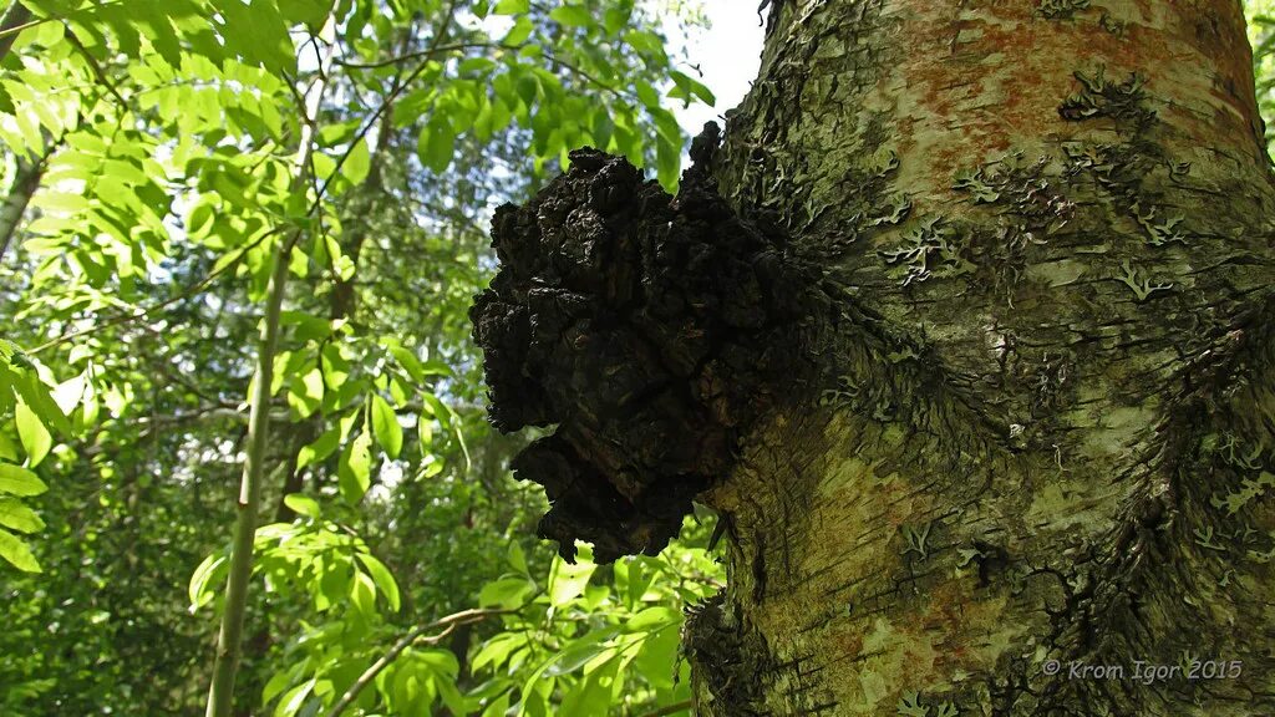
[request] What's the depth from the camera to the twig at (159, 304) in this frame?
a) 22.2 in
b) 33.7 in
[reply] b
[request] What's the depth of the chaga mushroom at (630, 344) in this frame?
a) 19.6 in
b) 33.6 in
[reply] a
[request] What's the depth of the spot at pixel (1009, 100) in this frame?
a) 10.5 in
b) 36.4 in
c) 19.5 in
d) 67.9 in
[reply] c
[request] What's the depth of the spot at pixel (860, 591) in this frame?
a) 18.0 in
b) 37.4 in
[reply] a
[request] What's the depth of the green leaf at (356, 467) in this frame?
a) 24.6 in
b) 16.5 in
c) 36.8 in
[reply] c
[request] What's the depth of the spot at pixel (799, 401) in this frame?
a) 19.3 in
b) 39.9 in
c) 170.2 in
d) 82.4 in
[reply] a
